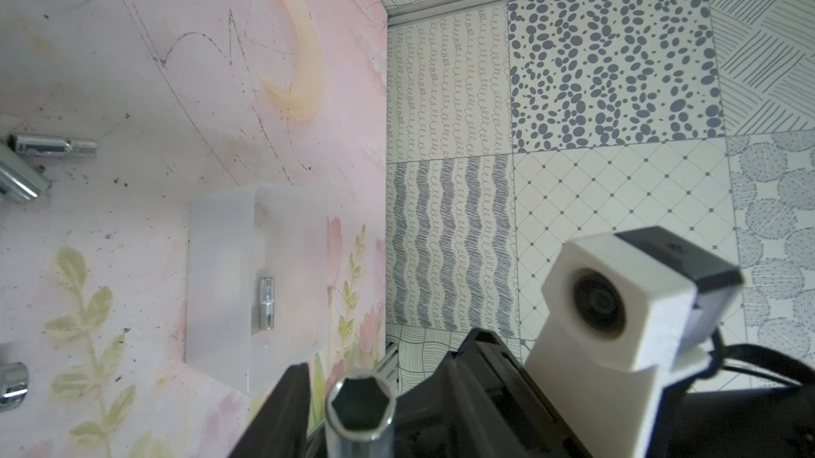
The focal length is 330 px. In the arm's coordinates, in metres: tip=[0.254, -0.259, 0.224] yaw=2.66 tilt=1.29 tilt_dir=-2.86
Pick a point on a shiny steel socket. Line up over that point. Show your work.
Shiny steel socket: at (12, 179)
Spot straight below the gripper: (375, 382)
Gap right in the picture ≈ -0.019 m
Gap up in the picture ≈ 0.075 m
Picture right, in the arm's axes = (cos(yaw), sin(yaw)) = (cos(2.66), sin(2.66)) = (-0.886, 0.463)
Picture up, in the arm's axes = (-sin(yaw), cos(yaw)) = (-0.463, -0.886)
Move = gap right × picture right + gap up × picture up = -0.019 × (-0.886, 0.463) + 0.075 × (-0.463, -0.886) = (-0.018, -0.075) m
New position = tip + move = (0.254, -0.259) + (-0.018, -0.075) = (0.236, -0.334) m
Length of the move = √((-0.018)² + (-0.075)²) = 0.077 m
Lined up to begin with (within 0.02 m)? 0.077 ≥ 0.02, so no
